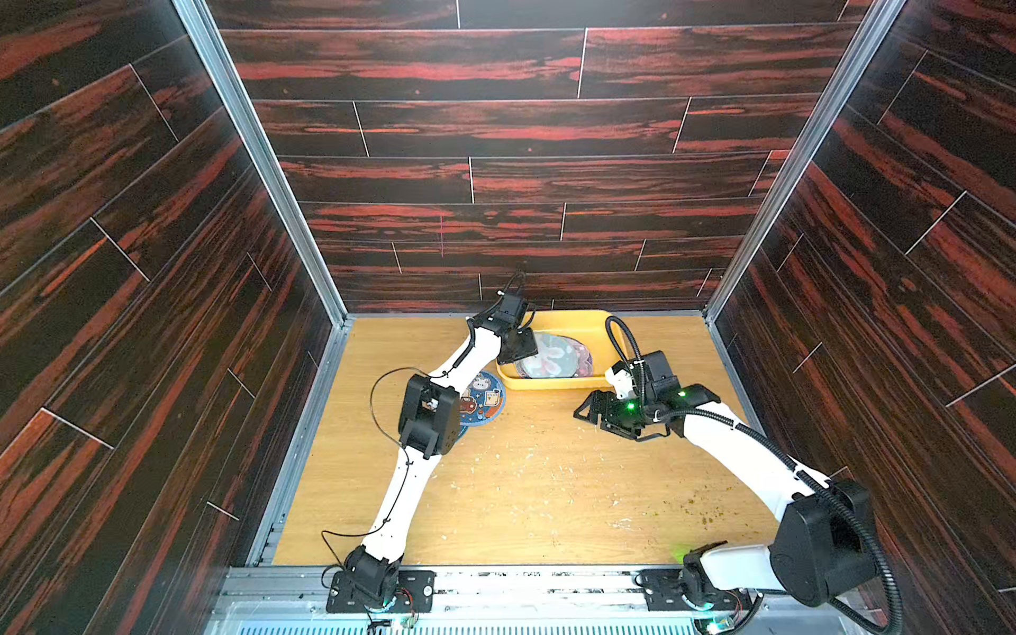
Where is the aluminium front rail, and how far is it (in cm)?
(295, 600), 73.9 cm
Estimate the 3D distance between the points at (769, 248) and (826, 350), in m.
0.34
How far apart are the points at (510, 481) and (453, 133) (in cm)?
76.9
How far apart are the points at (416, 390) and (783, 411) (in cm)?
87.3
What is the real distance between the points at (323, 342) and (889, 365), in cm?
133.3
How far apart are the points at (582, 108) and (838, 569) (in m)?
0.84
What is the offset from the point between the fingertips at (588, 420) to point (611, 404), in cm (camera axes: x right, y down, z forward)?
2.6, -4.7, -9.2
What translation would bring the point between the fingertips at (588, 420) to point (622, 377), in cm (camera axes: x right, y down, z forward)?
5.8, -9.8, -5.3
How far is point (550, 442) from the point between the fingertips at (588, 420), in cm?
14.8
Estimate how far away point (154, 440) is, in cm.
60.6
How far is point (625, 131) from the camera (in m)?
0.82
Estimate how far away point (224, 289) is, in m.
0.76
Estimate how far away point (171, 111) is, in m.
0.64
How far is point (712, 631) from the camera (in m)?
0.70
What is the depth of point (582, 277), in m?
1.12
